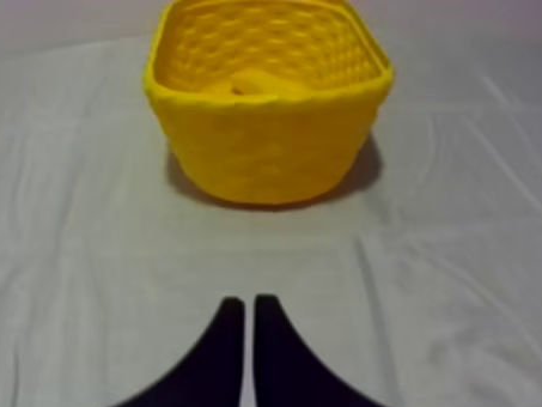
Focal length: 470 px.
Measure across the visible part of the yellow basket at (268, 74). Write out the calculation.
True size ≈ 15.8 cm
Opposite edges: (151, 102), (381, 102)
Apparent size = 381 - 151 = 230 px
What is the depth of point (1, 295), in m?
0.304
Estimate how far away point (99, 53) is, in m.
0.554
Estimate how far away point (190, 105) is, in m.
0.283
